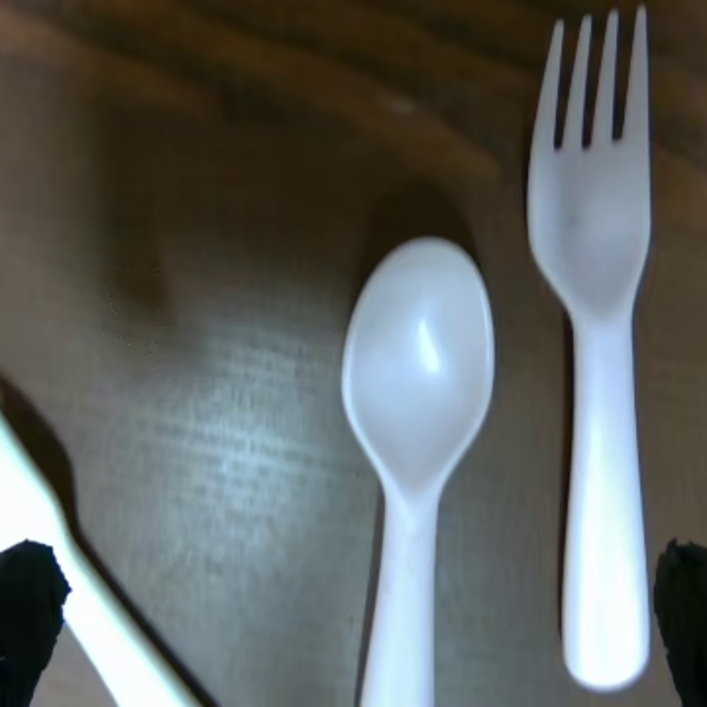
<question>What's the left-right and up-down distance between where the gripper is pointing and the white fork at pixel (590, 179)?
(A) left 0.05 m, down 0.05 m
(B) left 0.05 m, up 0.05 m
(C) right 0.05 m, down 0.05 m
(D) right 0.05 m, up 0.05 m</question>
<answer>D</answer>
<question>In this image, is the spoon at pixel (419, 356) less than 0.02 m from the tips of the fingers?
(A) No
(B) Yes</question>
<answer>A</answer>
<question>Approach-axis distance from fingertips to the white fork at pixel (590, 179), please.
(A) 0.02 m
(B) 0.06 m
(C) 0.04 m</question>
<answer>B</answer>
